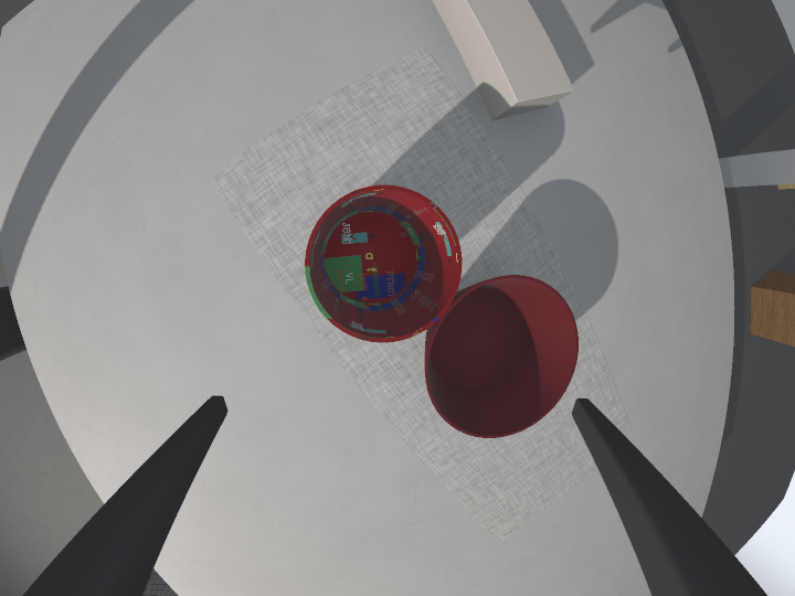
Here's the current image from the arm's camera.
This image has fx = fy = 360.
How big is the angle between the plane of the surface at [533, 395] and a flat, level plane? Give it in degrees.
77
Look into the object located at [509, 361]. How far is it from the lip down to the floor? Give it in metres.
0.063
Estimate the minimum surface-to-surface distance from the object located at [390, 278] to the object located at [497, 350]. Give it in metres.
0.013
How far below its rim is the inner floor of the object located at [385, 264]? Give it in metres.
0.103
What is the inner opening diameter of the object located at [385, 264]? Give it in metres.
0.083
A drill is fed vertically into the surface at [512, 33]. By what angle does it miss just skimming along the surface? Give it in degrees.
90
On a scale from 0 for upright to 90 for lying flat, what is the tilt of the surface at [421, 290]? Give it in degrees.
2
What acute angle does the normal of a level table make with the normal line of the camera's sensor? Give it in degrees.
12
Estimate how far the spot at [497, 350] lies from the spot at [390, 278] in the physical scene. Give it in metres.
0.120
